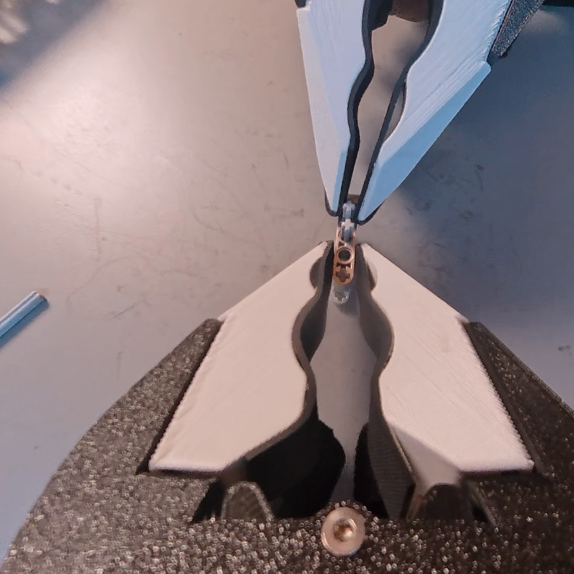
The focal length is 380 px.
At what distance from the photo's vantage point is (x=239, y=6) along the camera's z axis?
21.9 centimetres

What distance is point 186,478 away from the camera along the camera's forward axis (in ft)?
0.218

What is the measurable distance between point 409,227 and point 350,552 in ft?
0.497

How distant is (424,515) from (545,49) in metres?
0.273

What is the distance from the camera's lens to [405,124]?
0.392 ft

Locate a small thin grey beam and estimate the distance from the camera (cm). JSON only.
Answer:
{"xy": [343, 261], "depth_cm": 13.9}

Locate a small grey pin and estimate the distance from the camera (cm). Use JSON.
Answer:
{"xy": [348, 217], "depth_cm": 14.1}

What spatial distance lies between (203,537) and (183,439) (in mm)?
21

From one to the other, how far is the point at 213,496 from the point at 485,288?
0.495 ft

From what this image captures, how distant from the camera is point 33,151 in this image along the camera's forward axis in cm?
19.4

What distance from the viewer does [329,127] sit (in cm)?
12.9

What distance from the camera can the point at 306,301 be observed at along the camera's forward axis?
103 millimetres

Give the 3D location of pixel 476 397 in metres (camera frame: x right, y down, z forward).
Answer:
(0.039, 0.022, 0.071)

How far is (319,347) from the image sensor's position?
6.39 inches

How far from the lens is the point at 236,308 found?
106 mm

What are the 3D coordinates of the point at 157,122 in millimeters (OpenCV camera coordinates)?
(-59, -79, 198)

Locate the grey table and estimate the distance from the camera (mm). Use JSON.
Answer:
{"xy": [142, 178], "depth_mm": 188}
